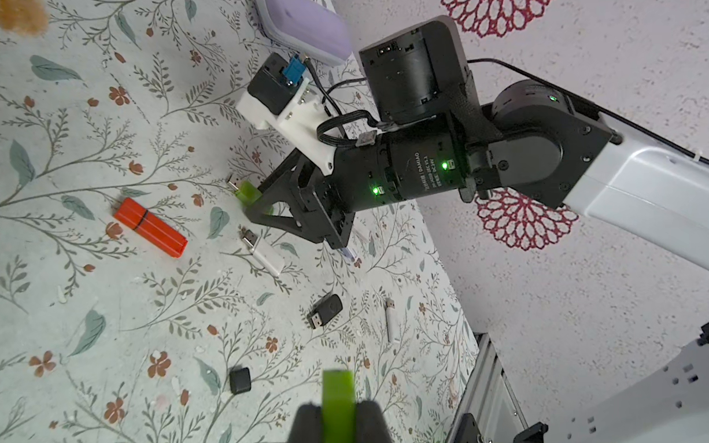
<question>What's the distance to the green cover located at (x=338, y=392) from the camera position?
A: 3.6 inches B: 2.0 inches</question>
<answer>A: 3.6 inches</answer>
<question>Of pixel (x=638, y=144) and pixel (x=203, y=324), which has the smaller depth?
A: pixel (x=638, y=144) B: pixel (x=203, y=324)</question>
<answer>A: pixel (x=638, y=144)</answer>
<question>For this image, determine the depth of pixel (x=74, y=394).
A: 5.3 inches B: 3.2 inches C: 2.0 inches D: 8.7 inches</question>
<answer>D: 8.7 inches</answer>
